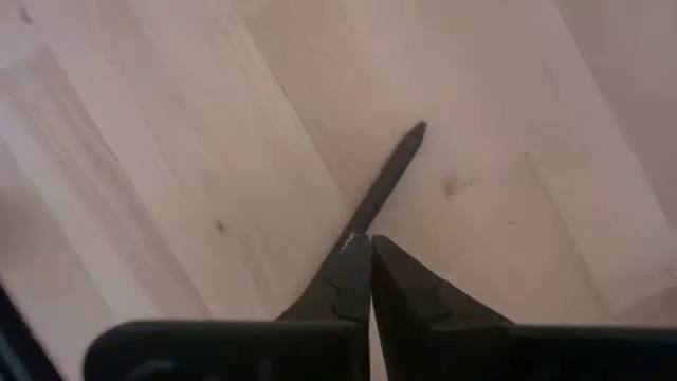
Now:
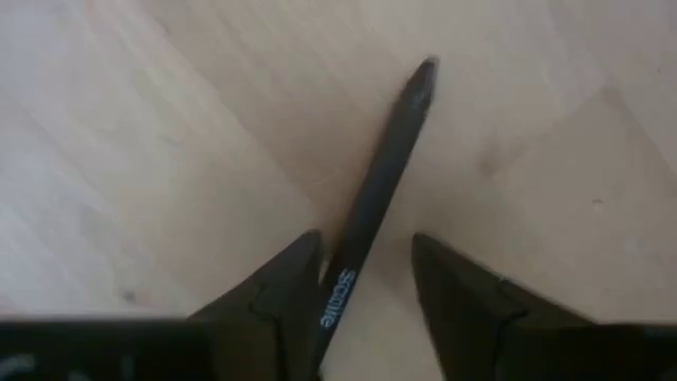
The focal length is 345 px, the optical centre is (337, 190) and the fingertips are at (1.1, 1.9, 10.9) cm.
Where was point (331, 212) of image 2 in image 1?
[351, 199]
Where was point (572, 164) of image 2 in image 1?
[499, 198]
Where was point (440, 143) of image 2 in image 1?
[421, 171]
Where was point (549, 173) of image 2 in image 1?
[484, 201]
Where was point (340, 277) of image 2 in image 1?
[350, 235]
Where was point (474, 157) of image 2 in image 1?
[441, 183]
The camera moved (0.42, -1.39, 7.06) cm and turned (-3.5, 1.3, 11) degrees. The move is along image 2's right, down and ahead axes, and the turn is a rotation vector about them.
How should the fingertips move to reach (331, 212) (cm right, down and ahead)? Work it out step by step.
In image 1: (351, 199)
Lens distortion: small
Corrected for the turn = (351, 199) rotated by (3.5, -1.3, -11) degrees = (343, 176)
Disparity in y = 176 - 212 = -36 px
Pixels from centre = 176 - 190 = -14 px
Depth = (focal length · move down - pixels from centre · move ahead) / disparity = (345 · (-1.39) - (-14) · 7.06) / (-36) = (-479.55 - (-98.84)) / (-36) = -380.71 / (-36) = 10.6 cm
Right of the camera = (x - centre x) · depth / focal length = (331 - 337) · 10.6 / 345 = -0.2 cm
Down from the camera = (y - centre y) · depth / focal length = (212 - 190) · 10.6 / 345 = 0.7 cm
From the fingertips = (right, down, depth) - fingertips = (-0.2, 0.7, 10.6) - (1.1, 1.9, 10.9) = (-1.3, -1.2, -0.3) cm
Would the fingertips close on that exact spot? maybe
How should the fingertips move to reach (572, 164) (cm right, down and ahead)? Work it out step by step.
In image 1: (499, 198)
Lens distortion: small
Corrected for the turn = (499, 198) rotated by (3.5, -1.3, -11) degrees = (487, 147)
Disparity in x = 487 - 572 = -85 px
Pixels from centre = 487 - 337 = 150 px
Depth = (focal length · move right - pixels from centre · move ahead) / disparity = (345 · 0.42 - 150 · 7.06) / (-85) = (144.9 - 1059) / (-85) = -914.1 / (-85) = 10.8 cm
Right of the camera = (x - centre x) · depth / focal length = (572 - 337) · 10.8 / 345 = 7.4 cm
Down from the camera = (y - centre y) · depth / focal length = (164 - 190) · 10.8 / 345 = -0.8 cm
From the fingertips = (right, down, depth) - fingertips = (7.4, -0.8, 10.8) - (1.1, 1.9, 10.9) = (6.3, -2.7, -0.1) cm
Would the fingertips close on that exact spot? no
